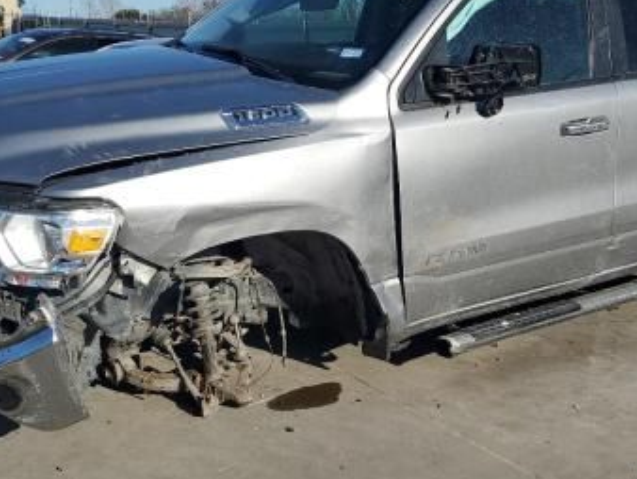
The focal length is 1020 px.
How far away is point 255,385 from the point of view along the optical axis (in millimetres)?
4448

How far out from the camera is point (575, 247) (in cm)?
451

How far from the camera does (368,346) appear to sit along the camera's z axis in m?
4.17

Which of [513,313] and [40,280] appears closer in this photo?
[40,280]

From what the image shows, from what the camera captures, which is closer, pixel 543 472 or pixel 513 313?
pixel 543 472

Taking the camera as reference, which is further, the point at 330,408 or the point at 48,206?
the point at 330,408

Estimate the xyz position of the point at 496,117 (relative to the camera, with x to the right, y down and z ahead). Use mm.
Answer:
(731, -499, 4136)

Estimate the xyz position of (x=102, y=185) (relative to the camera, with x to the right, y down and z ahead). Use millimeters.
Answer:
(-684, -172, 3335)

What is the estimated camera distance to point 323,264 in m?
4.09

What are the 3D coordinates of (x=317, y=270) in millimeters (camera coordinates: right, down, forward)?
(-1, 125, 4127)

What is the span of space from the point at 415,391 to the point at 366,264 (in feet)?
2.62

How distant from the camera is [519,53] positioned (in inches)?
157

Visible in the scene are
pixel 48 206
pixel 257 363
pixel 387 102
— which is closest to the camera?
pixel 48 206

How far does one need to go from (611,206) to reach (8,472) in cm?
274

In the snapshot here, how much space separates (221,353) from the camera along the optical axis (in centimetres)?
415

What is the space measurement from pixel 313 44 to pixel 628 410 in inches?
80.1

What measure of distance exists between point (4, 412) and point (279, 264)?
117cm

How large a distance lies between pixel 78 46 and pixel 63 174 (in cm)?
1242

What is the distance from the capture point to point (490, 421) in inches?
162

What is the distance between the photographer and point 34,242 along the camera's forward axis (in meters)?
3.35

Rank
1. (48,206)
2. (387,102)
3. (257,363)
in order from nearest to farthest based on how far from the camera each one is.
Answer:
(48,206) < (387,102) < (257,363)

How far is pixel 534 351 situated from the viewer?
4.89 metres

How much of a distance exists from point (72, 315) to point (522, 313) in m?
1.96
